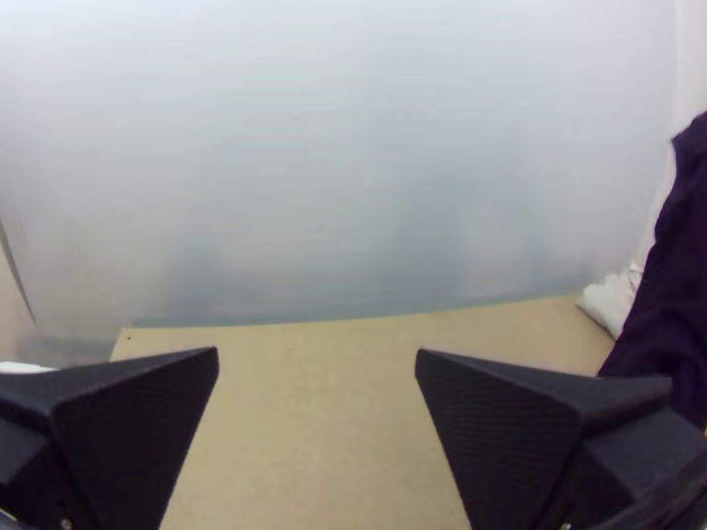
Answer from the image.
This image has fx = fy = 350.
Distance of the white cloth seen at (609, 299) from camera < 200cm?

Yes

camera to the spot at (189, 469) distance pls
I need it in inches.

13.1

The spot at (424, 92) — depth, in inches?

21.7

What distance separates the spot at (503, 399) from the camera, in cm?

6.5

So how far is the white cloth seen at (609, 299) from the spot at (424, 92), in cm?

60.9

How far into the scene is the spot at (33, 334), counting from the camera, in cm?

61.1

